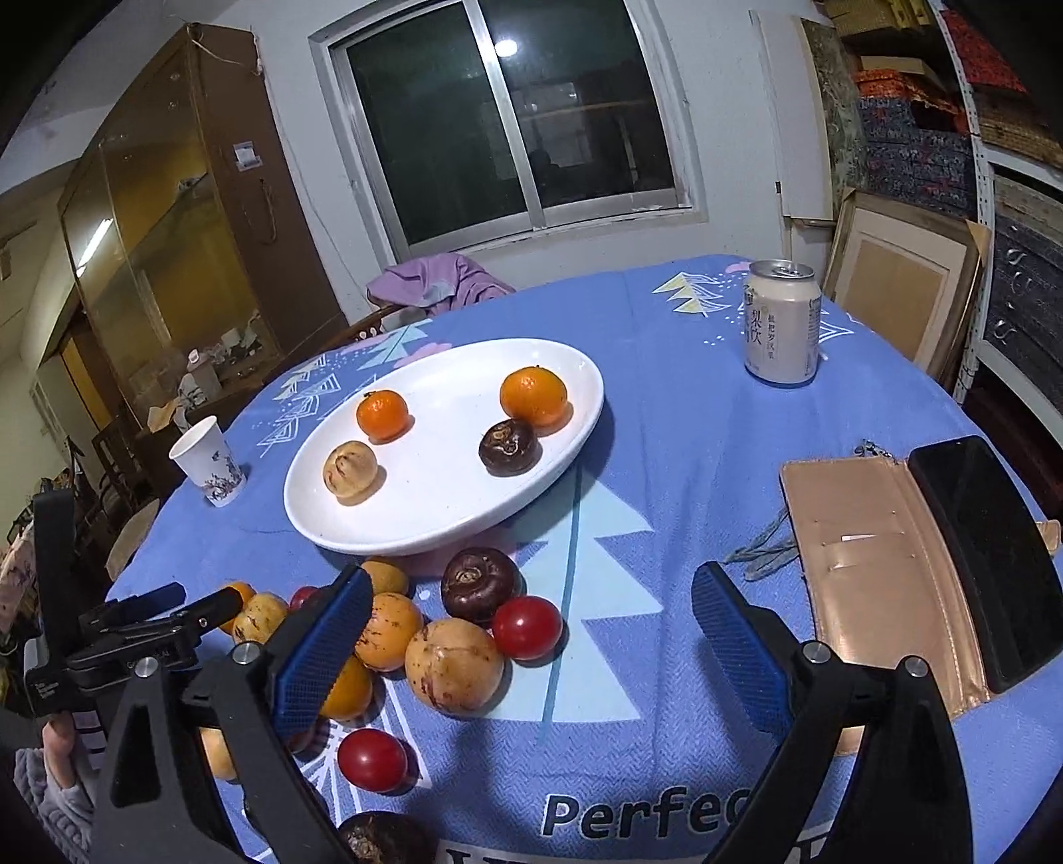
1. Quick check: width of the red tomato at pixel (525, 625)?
1.2 in
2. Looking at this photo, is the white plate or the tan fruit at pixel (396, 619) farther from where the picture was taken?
The white plate
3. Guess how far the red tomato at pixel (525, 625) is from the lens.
6.4 in
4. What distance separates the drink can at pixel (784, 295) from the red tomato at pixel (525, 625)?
10.6 in
